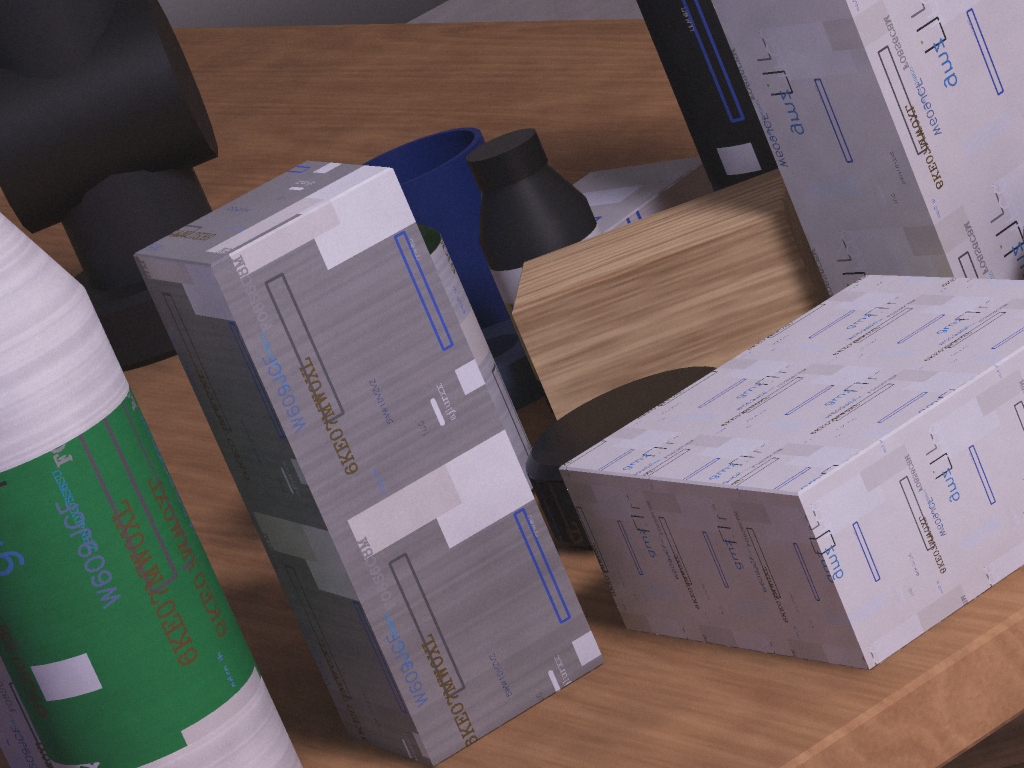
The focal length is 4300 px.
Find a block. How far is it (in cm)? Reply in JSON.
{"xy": [667, 291], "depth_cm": 162.3}
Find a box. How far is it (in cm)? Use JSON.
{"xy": [824, 478], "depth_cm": 133.4}
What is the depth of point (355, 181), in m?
1.393
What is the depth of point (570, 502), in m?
1.543
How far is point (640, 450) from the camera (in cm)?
142.9
